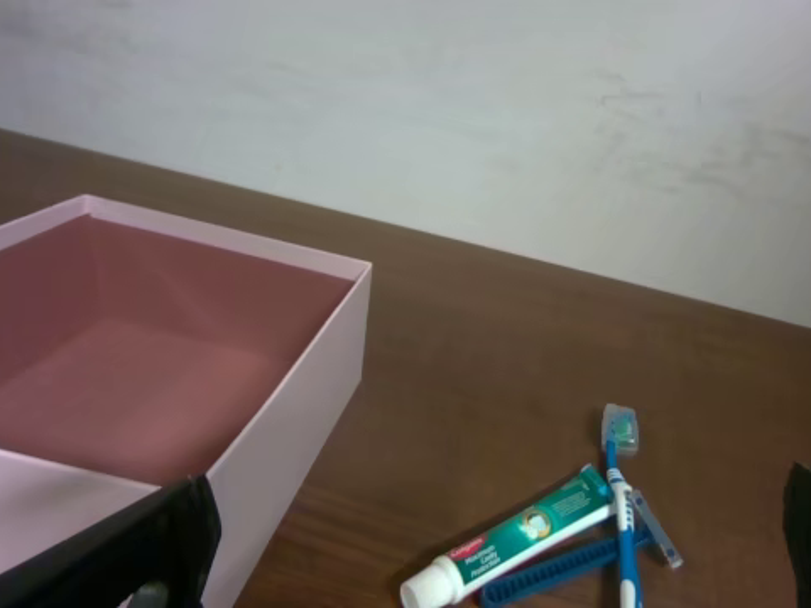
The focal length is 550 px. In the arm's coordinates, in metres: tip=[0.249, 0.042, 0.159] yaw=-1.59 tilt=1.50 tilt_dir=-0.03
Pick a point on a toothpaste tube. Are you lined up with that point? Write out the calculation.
Toothpaste tube: pixel (573, 507)
Where the gripper would land, going straight down: below the picture
Gap right in the picture ≈ 0.083 m
Gap up in the picture ≈ 0.149 m
Picture right, in the arm's axes = (cos(yaw), sin(yaw)) = (cos(-1.59), sin(-1.59)) = (-0.019, -1.000)
Picture up, in the arm's axes = (-sin(yaw), cos(yaw)) = (1.000, -0.019)
Move = gap right × picture right + gap up × picture up = 0.083 × (-0.019, -1.000) + 0.149 × (1.000, -0.019) = (0.147, -0.086) m
New position = tip + move = (0.249, 0.042) + (0.147, -0.086) = (0.396, -0.044) m
Distance to move = √(0.147² + (-0.086)²) = 0.170 m
Lined up (within 0.02 m)? 0.170 ≥ 0.02, so no
